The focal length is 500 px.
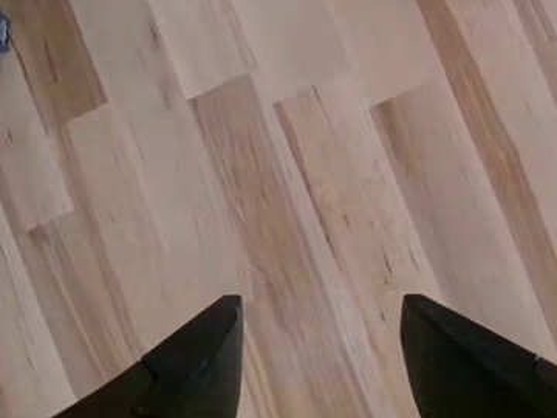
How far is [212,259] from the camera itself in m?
0.283

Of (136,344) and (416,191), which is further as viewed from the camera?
(136,344)

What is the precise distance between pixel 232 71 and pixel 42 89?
0.116 meters

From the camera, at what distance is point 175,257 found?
287 millimetres

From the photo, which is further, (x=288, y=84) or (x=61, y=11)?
(x=61, y=11)

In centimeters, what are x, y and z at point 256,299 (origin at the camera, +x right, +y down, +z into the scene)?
(-1.3, 5.1, 28.0)

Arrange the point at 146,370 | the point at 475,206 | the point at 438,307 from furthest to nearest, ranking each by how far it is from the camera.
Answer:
the point at 475,206 > the point at 438,307 > the point at 146,370

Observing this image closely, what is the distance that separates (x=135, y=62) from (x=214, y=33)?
0.049 meters

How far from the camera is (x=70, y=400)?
29.8 centimetres

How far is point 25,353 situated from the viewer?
0.992 ft

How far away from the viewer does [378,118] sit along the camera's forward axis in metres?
0.269

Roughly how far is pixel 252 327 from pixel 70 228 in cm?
12.4

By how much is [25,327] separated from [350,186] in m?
0.213

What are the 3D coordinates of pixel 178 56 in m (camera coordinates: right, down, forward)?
(-0.056, -0.086, 0.287)

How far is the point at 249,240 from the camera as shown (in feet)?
0.919

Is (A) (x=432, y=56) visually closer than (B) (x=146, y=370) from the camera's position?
No

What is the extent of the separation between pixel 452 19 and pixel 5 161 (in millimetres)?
269

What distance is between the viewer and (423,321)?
9.1cm

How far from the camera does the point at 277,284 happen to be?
0.278 m

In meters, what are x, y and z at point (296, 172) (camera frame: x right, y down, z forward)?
(0.010, -0.020, 0.276)

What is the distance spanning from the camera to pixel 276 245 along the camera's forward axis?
278mm

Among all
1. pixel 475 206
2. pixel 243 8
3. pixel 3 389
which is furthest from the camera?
pixel 3 389

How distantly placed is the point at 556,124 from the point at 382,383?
162 mm
